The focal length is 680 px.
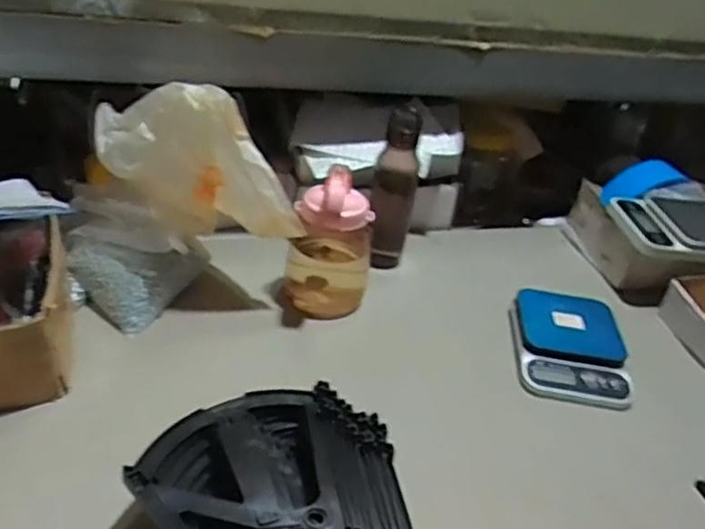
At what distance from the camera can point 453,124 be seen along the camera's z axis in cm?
117.9

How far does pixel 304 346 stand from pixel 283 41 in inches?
17.19

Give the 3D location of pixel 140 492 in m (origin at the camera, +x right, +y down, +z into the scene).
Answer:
(-0.179, 0.193, 0.576)

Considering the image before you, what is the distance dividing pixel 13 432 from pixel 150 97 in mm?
441

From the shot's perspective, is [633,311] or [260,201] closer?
[260,201]

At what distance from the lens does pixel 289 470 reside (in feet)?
2.20

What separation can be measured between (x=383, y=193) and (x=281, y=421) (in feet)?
1.46

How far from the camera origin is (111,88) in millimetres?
1055

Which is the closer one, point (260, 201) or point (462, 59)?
point (260, 201)

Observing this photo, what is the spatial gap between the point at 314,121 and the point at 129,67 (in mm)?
294

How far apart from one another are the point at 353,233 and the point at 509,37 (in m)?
0.42

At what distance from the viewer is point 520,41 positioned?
3.612 feet

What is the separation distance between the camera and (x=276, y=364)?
2.813 feet

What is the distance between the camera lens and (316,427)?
2.258 ft

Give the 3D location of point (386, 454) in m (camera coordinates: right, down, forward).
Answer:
(0.037, 0.206, 0.738)

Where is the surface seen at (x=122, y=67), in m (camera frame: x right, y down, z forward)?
(-0.347, -0.296, 1.026)

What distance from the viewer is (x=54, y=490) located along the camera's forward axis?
66.3 cm

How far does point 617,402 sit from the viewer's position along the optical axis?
87.1 cm

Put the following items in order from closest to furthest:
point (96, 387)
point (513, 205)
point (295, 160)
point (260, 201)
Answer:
point (96, 387), point (260, 201), point (295, 160), point (513, 205)

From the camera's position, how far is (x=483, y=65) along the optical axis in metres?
1.14

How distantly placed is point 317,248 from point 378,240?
128mm

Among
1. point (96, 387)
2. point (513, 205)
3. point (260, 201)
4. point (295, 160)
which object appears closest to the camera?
point (96, 387)

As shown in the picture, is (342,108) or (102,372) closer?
(102,372)
